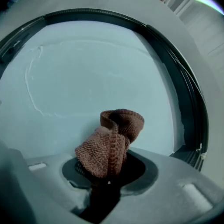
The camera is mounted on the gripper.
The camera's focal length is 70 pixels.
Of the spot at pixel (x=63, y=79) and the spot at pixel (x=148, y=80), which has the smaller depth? spot at pixel (x=63, y=79)
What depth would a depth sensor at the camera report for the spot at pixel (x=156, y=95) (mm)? 177
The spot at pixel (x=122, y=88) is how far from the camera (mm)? 144
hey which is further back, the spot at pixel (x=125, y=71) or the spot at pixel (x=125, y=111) spot at pixel (x=125, y=71)
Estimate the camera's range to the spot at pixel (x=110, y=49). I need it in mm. 164
